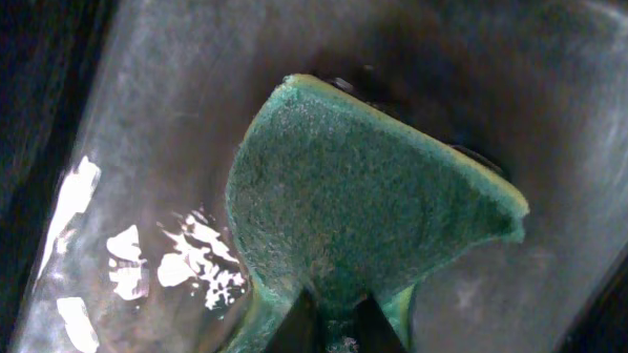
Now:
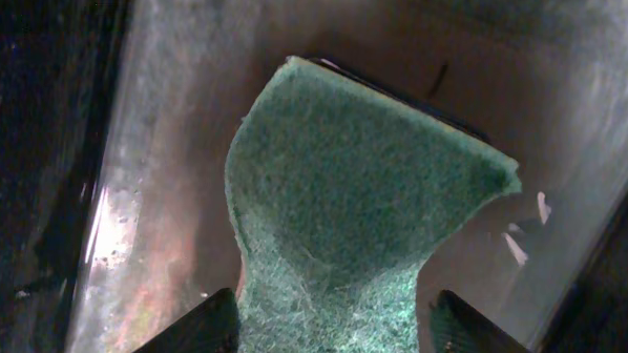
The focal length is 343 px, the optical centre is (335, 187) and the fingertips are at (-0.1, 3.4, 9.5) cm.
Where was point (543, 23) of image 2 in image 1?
[565, 62]
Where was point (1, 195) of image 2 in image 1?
out of view
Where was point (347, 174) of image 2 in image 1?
[350, 206]
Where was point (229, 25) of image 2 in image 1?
[229, 28]
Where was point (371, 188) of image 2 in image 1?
[376, 221]
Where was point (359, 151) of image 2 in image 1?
[365, 182]
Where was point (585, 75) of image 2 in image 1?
[602, 121]
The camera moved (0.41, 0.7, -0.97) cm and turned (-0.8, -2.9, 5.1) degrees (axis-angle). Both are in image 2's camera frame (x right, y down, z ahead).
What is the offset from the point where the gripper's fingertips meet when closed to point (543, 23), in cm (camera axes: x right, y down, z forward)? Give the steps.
Same point in image 1: (565, 62)
Lens distortion: small
Without the rotation = (565, 62) rotated by (0.8, 2.9, -5.1) degrees = (580, 30)
Parallax in x = 580 − 543 = 37 px
Pixels from centre = 580 − 335 = 245 px
Depth = (focal length × move right − pixels from centre × move ahead) ÷ parallax = (343 × 0.41 − 245 × (-0.97)) ÷ 37 = (140.63 − (-237.65)) ÷ 37 = 378.28 ÷ 37 = 10.2 cm
Right of the camera ≈ 6.3 cm
Down from the camera ≈ -5.0 cm
Offset = (right, down, depth) − fingertips = (6.3, -5.0, 10.2) − (-0.1, 3.4, 9.5) = (6.4, -8.4, 0.7) cm
Would closing now pinch that exact spot? no
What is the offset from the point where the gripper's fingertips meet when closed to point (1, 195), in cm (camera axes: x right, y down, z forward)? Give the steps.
Same point in image 1: out of view, so can't triangulate
Depth by eye ≈ 11.6 cm
Right of the camera ≈ -11.5 cm
Down from the camera ≈ 0.3 cm
Offset = (right, down, depth) − fingertips = (-11.5, 0.3, 11.6) − (-0.1, 3.4, 9.5) = (-11.4, -3.1, 2.1) cm
Would closing now pinch that exact spot? no
